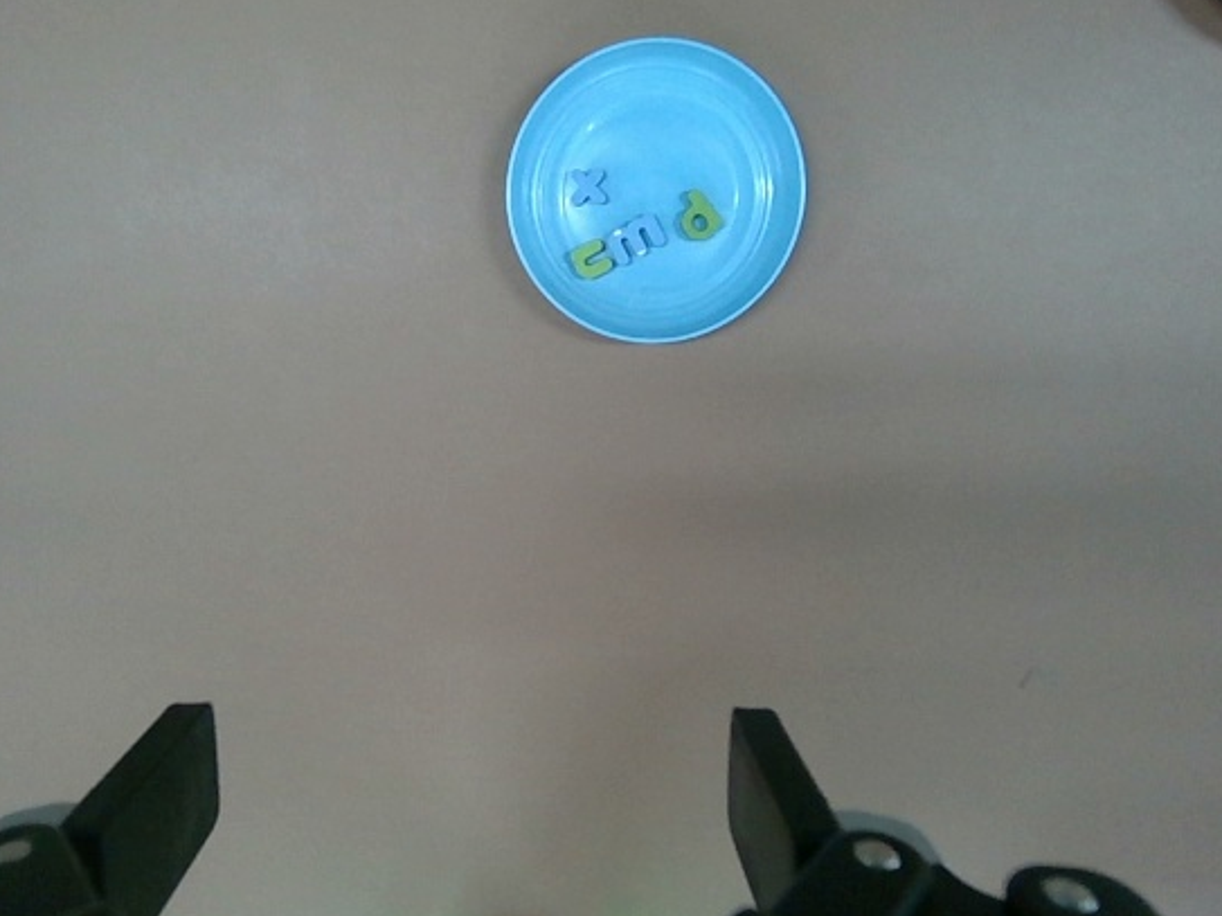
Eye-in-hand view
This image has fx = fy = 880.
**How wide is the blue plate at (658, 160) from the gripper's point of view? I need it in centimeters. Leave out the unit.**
19.8

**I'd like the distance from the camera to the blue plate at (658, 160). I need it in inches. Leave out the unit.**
23.6

